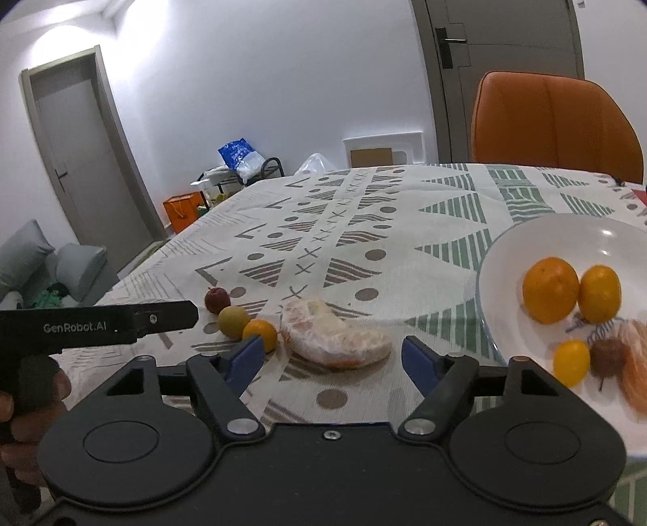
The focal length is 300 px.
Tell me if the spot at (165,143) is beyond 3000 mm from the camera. No
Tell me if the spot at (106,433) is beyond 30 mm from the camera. Yes
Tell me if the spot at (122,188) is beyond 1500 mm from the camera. Yes
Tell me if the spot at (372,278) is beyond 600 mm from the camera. No
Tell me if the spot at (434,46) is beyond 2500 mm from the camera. No
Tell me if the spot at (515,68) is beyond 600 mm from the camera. Yes
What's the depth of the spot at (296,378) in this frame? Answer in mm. Somewhere near 186 mm.
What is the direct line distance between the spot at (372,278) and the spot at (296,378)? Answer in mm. Roughly 107 mm.
